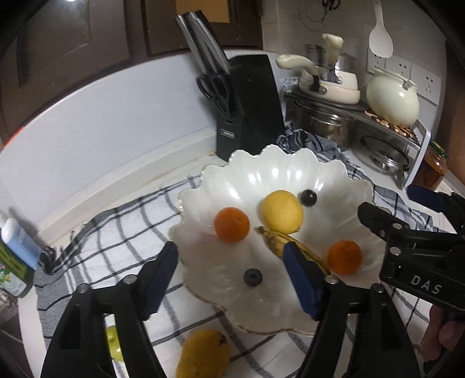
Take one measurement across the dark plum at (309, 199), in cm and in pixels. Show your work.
Actual span ≈ 2.9 cm
Opposite edges: (303, 190), (313, 205)
Span in the image = sqrt((313 - 303)^2 + (205 - 190)^2) = 18 px
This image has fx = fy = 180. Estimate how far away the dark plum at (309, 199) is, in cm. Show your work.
Depth = focal length * actual span / span in the image = 180 * 2.9 / 18 = 29.0 cm
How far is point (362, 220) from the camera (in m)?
0.115
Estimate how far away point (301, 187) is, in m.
0.292
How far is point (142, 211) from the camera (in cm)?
30.3
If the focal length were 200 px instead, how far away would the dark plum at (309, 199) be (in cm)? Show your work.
Depth = focal length * actual span / span in the image = 200 * 2.9 / 18 = 32.2 cm
